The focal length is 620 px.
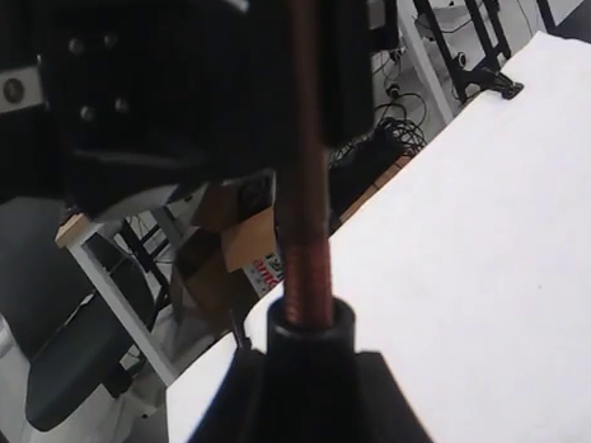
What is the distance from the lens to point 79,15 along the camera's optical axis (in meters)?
0.135

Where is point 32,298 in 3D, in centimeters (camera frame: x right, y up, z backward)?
(-61.4, -18.0, -147.3)

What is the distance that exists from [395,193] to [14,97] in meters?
0.538

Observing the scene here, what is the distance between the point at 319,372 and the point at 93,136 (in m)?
0.077

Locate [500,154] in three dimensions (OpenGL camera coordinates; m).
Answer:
(0.195, 0.064, -0.585)

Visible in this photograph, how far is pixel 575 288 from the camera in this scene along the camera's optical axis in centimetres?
41.3

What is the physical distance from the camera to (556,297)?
1.371ft

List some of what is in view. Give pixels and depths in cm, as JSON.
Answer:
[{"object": "black sleeve", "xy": [309, 411], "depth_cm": 9.9}]

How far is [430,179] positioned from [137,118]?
518mm

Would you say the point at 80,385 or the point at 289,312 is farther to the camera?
the point at 80,385

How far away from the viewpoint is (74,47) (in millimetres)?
134

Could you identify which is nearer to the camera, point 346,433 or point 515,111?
point 346,433

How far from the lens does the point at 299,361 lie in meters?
0.100

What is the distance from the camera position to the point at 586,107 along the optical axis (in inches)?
21.90

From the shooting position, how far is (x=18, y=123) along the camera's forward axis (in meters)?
0.140

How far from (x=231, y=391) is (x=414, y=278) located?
439mm

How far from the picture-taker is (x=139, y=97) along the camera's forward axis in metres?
0.140

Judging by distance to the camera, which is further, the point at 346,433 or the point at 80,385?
the point at 80,385
